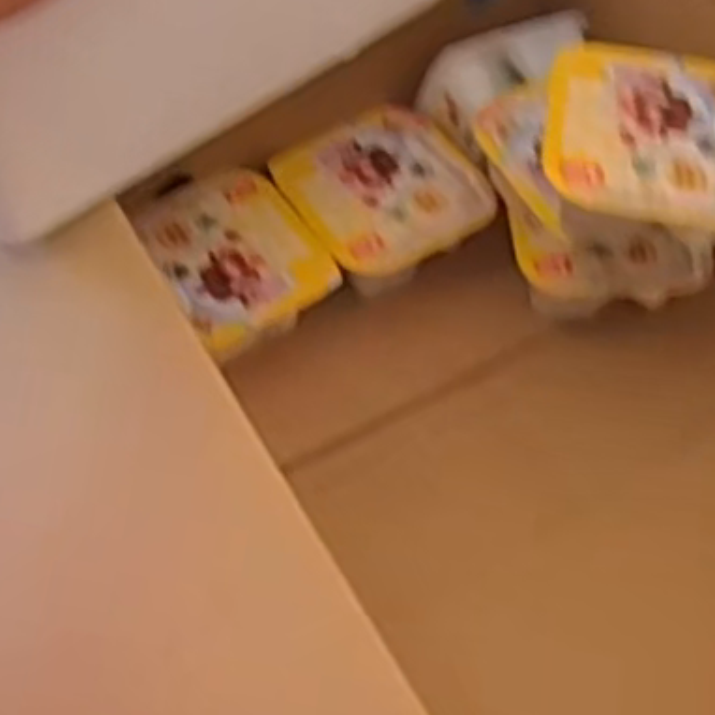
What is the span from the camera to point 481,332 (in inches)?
26.75

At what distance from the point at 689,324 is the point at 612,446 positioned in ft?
0.284

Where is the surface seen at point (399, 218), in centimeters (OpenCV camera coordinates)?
(2.4, -8.1, 66.1)

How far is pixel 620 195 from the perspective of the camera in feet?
1.836

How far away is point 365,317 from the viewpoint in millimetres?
675

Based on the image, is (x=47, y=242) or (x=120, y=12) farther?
(x=47, y=242)

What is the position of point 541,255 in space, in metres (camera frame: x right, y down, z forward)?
(0.102, -0.057, 0.644)

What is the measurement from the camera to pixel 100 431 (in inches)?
18.98

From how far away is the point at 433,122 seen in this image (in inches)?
27.47

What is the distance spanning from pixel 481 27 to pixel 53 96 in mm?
320

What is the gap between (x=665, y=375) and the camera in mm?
677

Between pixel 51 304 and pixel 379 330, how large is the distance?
8.58 inches

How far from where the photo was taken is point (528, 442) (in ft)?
2.162

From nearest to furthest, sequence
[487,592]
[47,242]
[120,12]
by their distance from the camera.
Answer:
[120,12] → [47,242] → [487,592]

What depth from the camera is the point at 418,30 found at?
2.249ft

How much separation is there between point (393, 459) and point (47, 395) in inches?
8.54

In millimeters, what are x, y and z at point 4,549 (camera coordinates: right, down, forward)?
(-144, 78, 468)

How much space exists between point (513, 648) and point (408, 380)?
15.2 cm

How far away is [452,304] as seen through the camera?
0.685 meters

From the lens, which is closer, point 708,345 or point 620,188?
point 620,188

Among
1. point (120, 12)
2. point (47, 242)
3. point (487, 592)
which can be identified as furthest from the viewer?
point (487, 592)

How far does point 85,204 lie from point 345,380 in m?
0.200

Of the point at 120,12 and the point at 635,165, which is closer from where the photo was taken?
the point at 120,12
